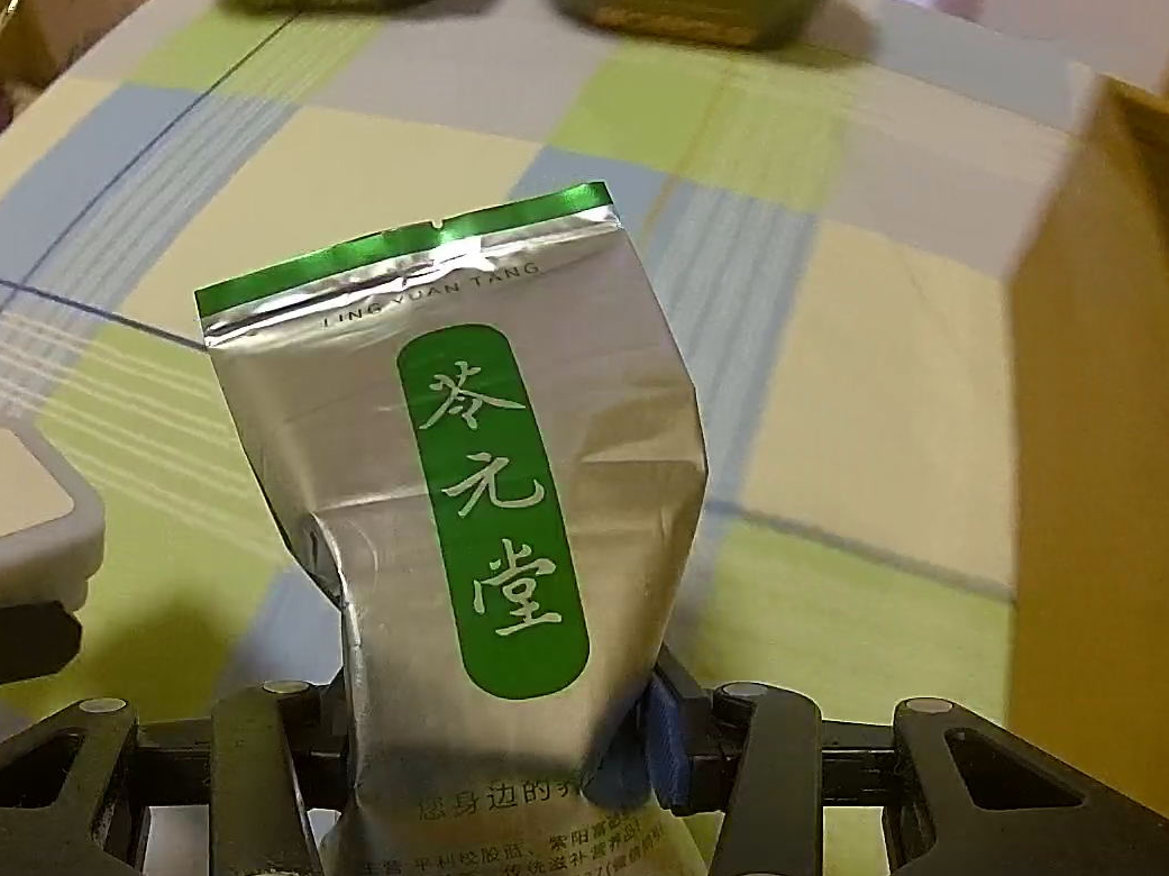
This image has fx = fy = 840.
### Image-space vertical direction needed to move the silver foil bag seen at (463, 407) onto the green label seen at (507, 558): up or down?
down

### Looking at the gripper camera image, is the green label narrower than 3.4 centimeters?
yes

